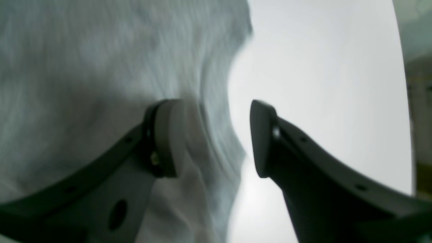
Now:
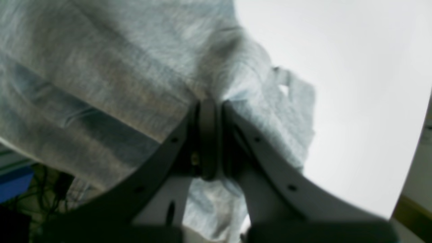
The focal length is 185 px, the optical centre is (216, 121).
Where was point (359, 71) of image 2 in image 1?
[326, 38]
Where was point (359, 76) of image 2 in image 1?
[328, 42]
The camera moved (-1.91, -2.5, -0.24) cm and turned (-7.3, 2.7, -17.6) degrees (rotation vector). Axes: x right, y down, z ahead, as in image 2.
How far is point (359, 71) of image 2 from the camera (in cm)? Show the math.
Match in image 1: (326, 38)
Lens distortion: small
With the camera's turn undone = (326, 38) rotated by (7.3, -2.7, 17.6) degrees = (344, 49)
Parallax in y = 49 - 71 = -22 px
Pixels from centre = 49 - 121 = -72 px
Depth = (focal length * move down - pixels from centre * move ahead) / parallax = (185 * (-2.5) - (-72) * (-0.24)) / (-22) = (-462.5 - 17.28) / (-22) = -479.78 / (-22) = 21.8 cm
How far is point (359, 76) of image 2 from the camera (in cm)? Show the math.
Match in image 1: (328, 42)
Lens distortion: small
With the camera's turn undone = (328, 42) rotated by (7.3, -2.7, 17.6) degrees = (344, 54)
Parallax in y = 54 - 76 = -22 px
Pixels from centre = 54 - 121 = -67 px
Depth = (focal length * move down - pixels from centre * move ahead) / parallax = (185 * (-2.5) - (-67) * (-0.24)) / (-22) = (-462.5 - 16.08) / (-22) = -478.58 / (-22) = 21.8 cm
